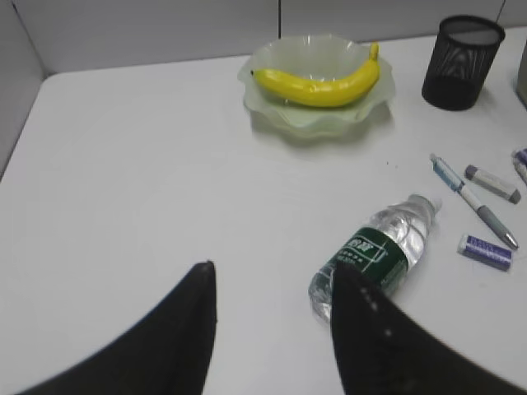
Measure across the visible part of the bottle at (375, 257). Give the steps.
Actual size ≈ 5.8 cm
Opposite edges: (353, 235), (401, 283)
Size in the image = √((401 - 353)² + (283 - 235)²) = 68 px
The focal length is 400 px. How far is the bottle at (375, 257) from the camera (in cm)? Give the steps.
Depth = focal length × actual size / size in the image = 400 × 5.8 / 68 = 34.1 cm
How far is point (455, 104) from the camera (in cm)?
57.0
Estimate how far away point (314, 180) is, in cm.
49.3
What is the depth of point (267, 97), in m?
0.593
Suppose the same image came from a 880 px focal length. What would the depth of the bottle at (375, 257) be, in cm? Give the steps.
Depth = focal length × actual size / size in the image = 880 × 5.8 / 68 = 75.1 cm
